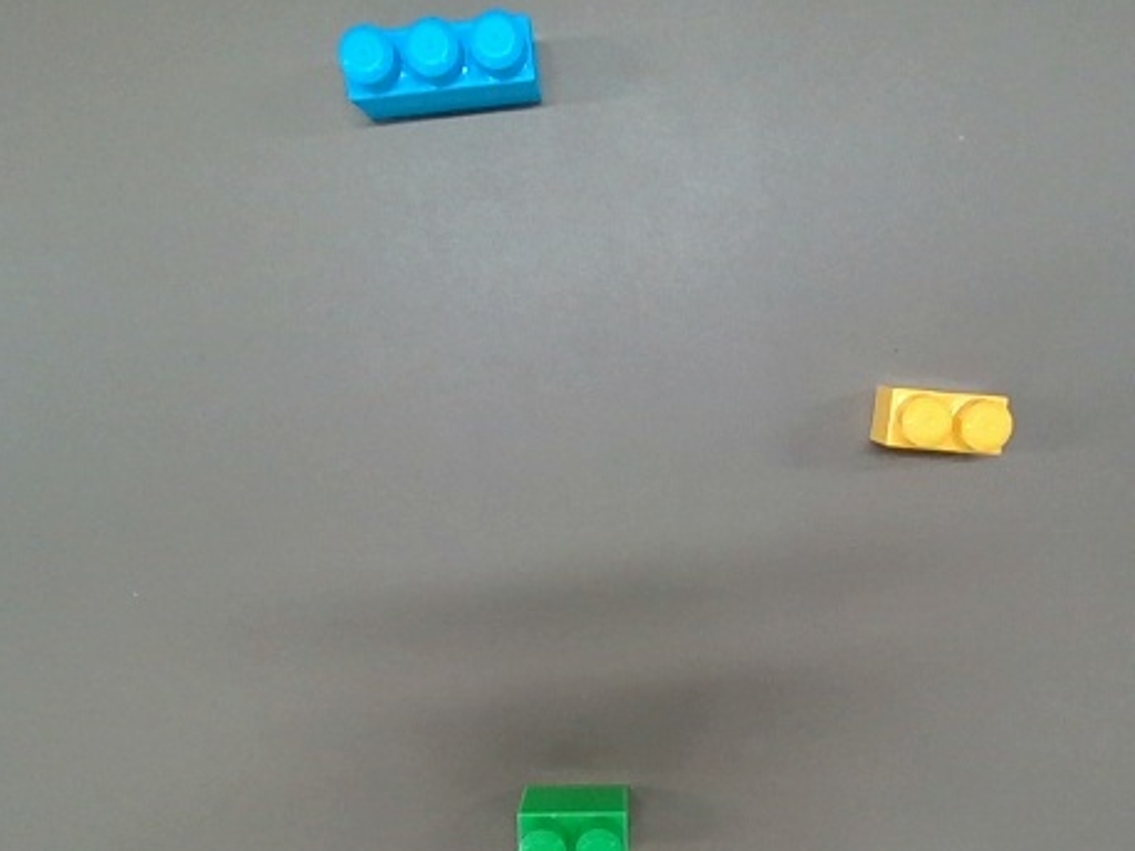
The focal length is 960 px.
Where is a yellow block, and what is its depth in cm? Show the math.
Pixel: (948, 421)
Edge pixels: (873, 415), (1013, 428)
Apparent span = √((1013 − 873)² + (428 − 415)²) = 141 px
Physical span ≈ 7.3 cm
Depth = focal length × physical span / apparent span = 960 × 7.3 / 141 = 49.7 cm
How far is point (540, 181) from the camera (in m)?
0.518
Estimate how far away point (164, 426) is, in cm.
54.1
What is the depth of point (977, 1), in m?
0.502
